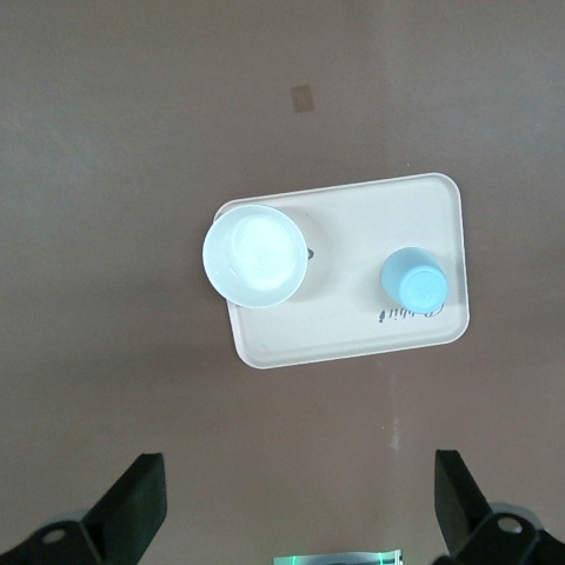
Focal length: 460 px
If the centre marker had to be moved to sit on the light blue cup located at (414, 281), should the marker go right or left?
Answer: Right.
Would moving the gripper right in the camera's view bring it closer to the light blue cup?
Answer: Yes.
